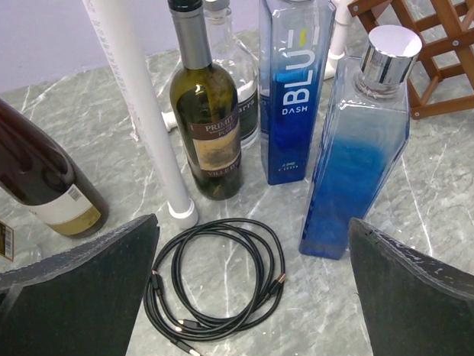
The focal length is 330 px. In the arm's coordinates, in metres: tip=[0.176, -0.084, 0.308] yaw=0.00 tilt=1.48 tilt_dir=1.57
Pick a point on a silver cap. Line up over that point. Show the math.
Silver cap: pixel (394, 41)
Spot straight below the gripper: (254, 339)
Error right in the picture ≈ 0.085 m
Error up in the picture ≈ 0.121 m
Picture right, in the arm's axes = (cos(yaw), sin(yaw)) = (cos(0.00), sin(0.00)) = (1.000, 0.000)
Picture up, in the arm's axes = (-sin(yaw), cos(yaw)) = (0.000, 1.000)
Move = error right * picture right + error up * picture up = 0.085 * (1.000, 0.000) + 0.121 * (0.000, 1.000) = (0.085, 0.121) m
Target = tip + move = (0.176, -0.084) + (0.085, 0.121) = (0.261, 0.037) m
Distance to move = sqrt(0.085^2 + 0.121^2) = 0.148 m
Lined up before the move (within 0.02 m)? 0.148 >= 0.02, so no
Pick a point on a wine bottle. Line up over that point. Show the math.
Wine bottle: pixel (203, 87)
Spot straight below the gripper: (254, 339)
Error right in the picture ≈ -0.056 m
Error up in the picture ≈ 0.198 m
Picture right, in the arm's axes = (cos(yaw), sin(yaw)) = (cos(0.00), sin(0.00)) = (1.000, 0.000)
Picture up, in the arm's axes = (-sin(yaw), cos(yaw)) = (0.000, 1.000)
Move = error right * picture right + error up * picture up = -0.056 * (1.000, 0.000) + 0.198 * (0.000, 1.000) = (-0.056, 0.198) m
Target = tip + move = (0.176, -0.084) + (-0.056, 0.198) = (0.120, 0.114) m
Distance to move = sqrt((-0.056)^2 + 0.198^2) = 0.206 m
Lined up before the move (within 0.02 m)? 0.206 >= 0.02, so no
